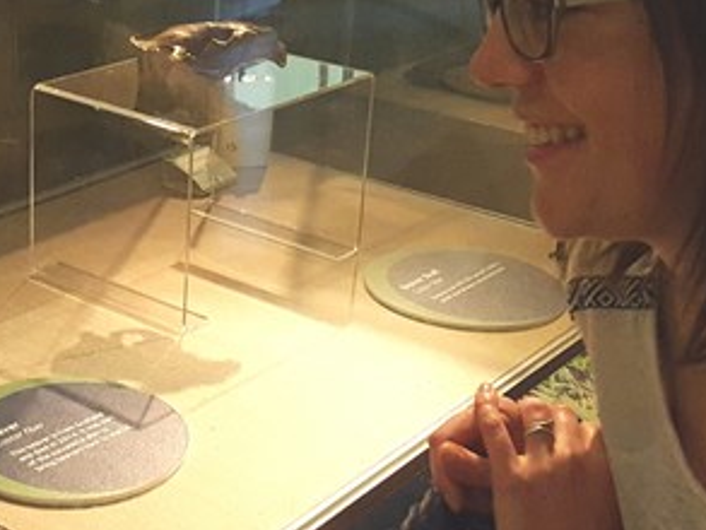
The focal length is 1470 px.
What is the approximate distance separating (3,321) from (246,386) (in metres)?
0.32

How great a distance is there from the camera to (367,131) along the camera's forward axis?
7.15 feet

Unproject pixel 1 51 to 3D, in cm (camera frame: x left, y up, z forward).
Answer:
(43, 26, 176)

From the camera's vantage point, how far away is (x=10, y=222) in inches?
78.1

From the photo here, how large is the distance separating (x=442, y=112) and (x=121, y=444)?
987mm

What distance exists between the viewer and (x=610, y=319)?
109 centimetres

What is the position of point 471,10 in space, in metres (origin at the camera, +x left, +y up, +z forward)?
(-0.17, 0.38, 2.21)

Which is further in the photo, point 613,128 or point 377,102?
point 377,102

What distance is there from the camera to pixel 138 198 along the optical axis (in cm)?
201

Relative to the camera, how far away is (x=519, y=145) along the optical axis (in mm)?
2112

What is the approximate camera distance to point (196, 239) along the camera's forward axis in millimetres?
2021

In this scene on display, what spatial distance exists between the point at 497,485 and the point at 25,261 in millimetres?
955

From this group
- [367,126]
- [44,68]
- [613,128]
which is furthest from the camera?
[367,126]

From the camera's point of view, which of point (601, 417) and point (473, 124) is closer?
point (601, 417)

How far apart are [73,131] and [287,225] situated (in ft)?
1.29

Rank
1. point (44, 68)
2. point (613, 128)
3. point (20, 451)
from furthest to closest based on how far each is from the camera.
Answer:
1. point (44, 68)
2. point (20, 451)
3. point (613, 128)

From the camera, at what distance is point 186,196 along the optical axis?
2.01 metres

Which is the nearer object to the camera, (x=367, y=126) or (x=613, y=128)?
(x=613, y=128)

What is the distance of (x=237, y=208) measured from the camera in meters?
2.08

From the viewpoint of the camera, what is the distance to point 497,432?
117cm

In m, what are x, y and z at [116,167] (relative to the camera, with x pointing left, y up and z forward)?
(0.31, 0.13, 1.94)

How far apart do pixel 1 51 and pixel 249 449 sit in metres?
0.60

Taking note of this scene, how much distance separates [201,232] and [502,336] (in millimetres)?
449
